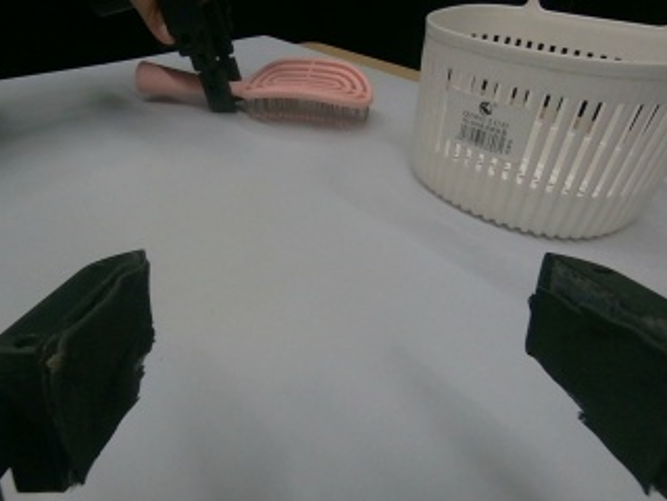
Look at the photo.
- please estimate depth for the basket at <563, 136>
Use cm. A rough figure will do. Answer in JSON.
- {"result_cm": 24}
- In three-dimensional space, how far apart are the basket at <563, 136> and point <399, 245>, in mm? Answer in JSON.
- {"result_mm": 99}
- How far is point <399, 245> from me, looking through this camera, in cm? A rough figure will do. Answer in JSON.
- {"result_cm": 26}
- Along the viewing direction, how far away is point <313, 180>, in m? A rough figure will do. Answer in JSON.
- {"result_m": 0.32}
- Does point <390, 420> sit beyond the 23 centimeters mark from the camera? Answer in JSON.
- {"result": false}
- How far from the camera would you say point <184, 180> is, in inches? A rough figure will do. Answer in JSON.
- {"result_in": 12}
